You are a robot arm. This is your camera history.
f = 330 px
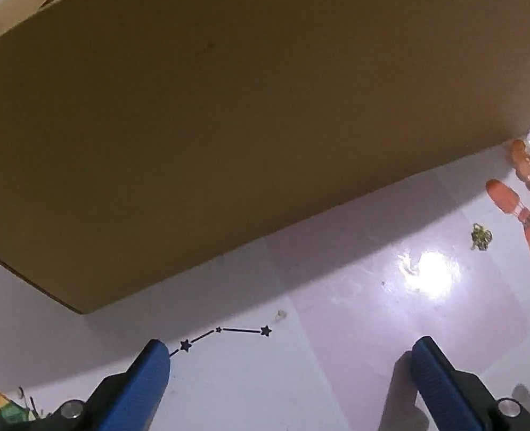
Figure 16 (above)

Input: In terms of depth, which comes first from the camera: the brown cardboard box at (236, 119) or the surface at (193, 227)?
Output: the brown cardboard box at (236, 119)
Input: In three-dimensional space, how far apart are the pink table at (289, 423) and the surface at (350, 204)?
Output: approximately 9.7 centimeters
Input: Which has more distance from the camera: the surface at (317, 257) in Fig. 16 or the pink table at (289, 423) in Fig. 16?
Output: the surface at (317, 257) in Fig. 16
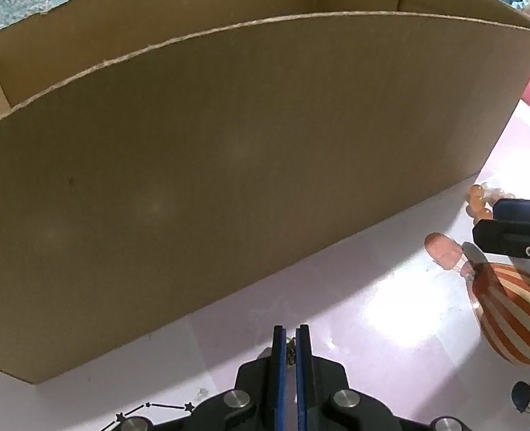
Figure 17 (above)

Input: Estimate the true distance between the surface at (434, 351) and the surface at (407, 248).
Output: approximately 5.4 centimeters
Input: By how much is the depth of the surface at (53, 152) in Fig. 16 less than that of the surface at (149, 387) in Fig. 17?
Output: 5.3 centimeters
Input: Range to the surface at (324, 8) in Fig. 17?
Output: approximately 26.2 centimeters
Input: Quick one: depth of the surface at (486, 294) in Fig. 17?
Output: approximately 13.5 centimeters
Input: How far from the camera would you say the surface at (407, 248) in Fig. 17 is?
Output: approximately 15.4 centimeters
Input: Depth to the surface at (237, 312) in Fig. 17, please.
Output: approximately 13.7 centimeters
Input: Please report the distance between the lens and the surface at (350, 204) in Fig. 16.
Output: approximately 14.6 centimeters
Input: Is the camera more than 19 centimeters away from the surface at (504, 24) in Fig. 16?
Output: nope
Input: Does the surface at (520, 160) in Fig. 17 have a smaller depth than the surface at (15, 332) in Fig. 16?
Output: nope
